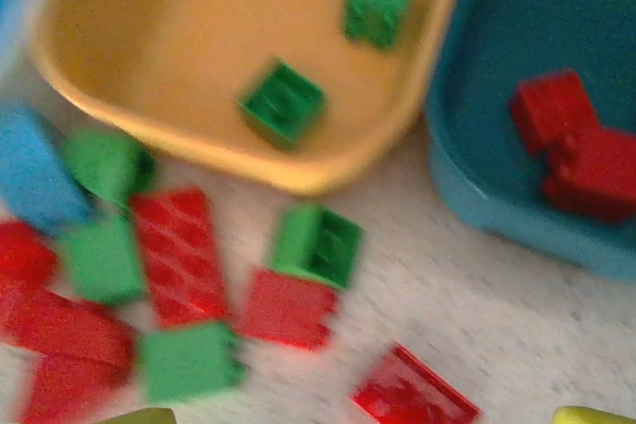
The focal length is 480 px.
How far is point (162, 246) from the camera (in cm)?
22.1
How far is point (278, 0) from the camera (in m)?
0.273
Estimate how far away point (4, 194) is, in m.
0.216
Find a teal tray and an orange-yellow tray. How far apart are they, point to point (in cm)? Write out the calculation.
Teal tray: pixel (575, 3), depth ≈ 27.9 cm
Orange-yellow tray: pixel (170, 39), depth ≈ 26.3 cm
Offset in the image plane ≈ 23.3 cm
Depth offset = 27.9 - 26.3 = 1.6 cm
Distance = sqrt(offset in the image plane^2 + depth offset^2) = sqrt(23.3^2 + 1.6^2) = 23.4 cm
